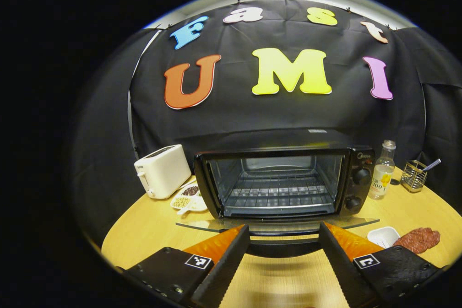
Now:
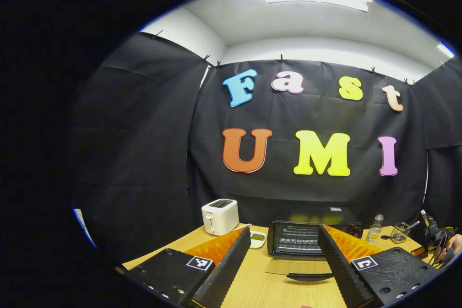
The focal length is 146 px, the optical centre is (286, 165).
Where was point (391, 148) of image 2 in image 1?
[380, 70]
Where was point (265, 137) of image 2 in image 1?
[213, 62]
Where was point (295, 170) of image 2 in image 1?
[255, 90]
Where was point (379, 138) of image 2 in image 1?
[365, 58]
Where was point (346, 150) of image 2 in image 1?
[323, 66]
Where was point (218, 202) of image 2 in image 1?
[158, 151]
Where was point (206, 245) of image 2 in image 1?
on the gripper
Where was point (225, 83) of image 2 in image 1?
[172, 34]
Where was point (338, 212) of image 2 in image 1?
[322, 133]
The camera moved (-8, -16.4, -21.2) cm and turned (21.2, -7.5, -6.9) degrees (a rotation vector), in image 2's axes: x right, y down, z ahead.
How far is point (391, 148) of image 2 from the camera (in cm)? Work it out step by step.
In image 1: (380, 70)
Lens distortion: too large to triangulate
Estimated depth ≈ 77.3 cm
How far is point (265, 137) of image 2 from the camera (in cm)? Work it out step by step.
In image 1: (213, 62)
Lens distortion: too large to triangulate
Estimated depth ≈ 84.1 cm
